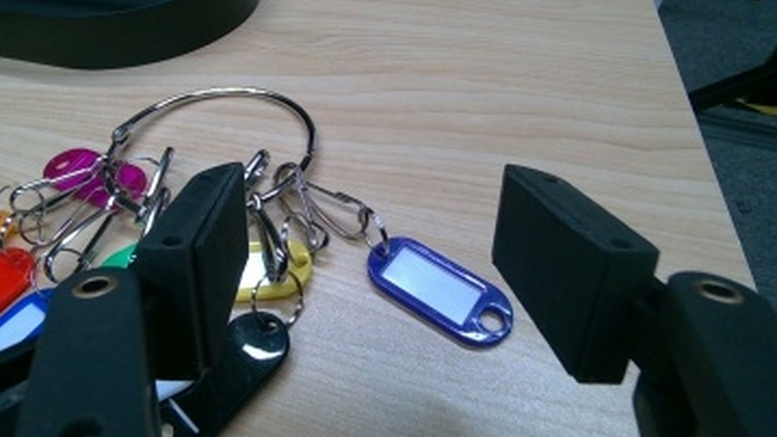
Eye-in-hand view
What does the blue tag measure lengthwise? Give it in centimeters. At its longest, the blue tag measures roughly 4.8 centimetres.
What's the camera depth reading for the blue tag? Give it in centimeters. The distance between the camera and the blue tag comes out to 14.4 centimetres.
